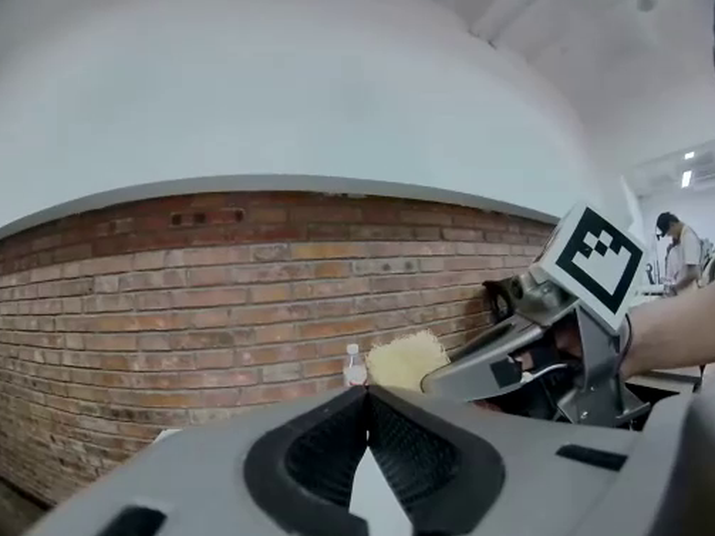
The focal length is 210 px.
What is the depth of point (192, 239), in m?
0.510
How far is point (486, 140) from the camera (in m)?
0.724
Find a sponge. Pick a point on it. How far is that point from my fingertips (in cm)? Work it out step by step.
Where the fingertips would meet: at (379, 379), depth ~ 11.0 cm
Sponge: at (404, 360), depth ~ 17.4 cm
Ahead = object depth - fingertip depth = 17.4 - 11.0 = 6.4 cm
Right of the fingertips ~ 2.6 cm
Down from the fingertips ~ 1.4 cm
Total distance = sqrt(ahead**2 + right**2 + down**2) = sqrt(6.4**2 + 2.6**2 + 1.4**2) = 7.0 cm
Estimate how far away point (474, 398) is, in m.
0.135
